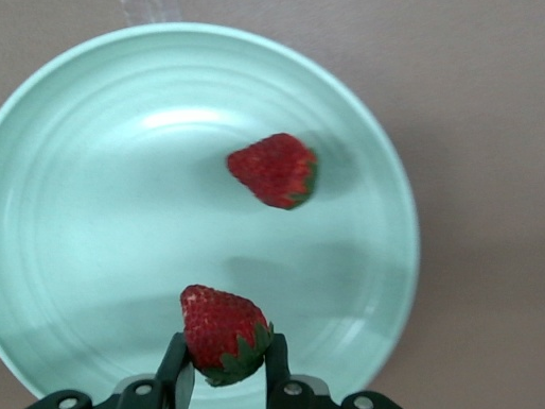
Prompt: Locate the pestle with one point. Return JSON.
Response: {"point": null}

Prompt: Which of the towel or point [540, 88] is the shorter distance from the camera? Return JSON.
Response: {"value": null}

Prompt: Looking at this photo, would you say point [514, 69] is nearer to the camera than the held strawberry? Return JSON.
Response: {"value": false}

